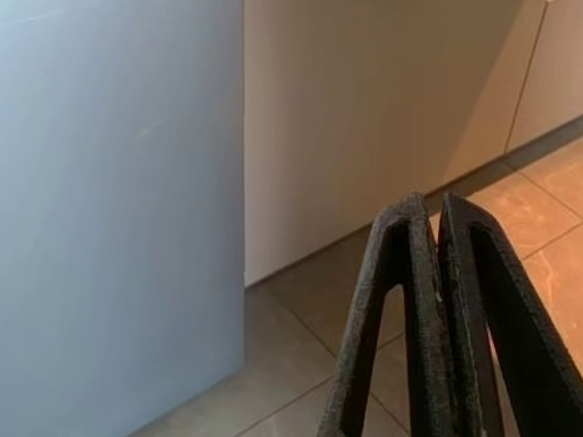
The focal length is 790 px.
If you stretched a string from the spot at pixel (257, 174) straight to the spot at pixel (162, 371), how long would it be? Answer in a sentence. The direct distance between the spot at pixel (257, 174) and the spot at pixel (162, 371) works out to 0.283 meters.
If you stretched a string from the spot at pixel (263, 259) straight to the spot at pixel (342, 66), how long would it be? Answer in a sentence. The direct distance between the spot at pixel (263, 259) and the spot at pixel (342, 66) works out to 0.311 meters.
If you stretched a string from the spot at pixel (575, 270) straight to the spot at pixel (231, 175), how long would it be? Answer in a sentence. The direct distance between the spot at pixel (575, 270) and the spot at pixel (231, 175) works out to 0.712 meters.
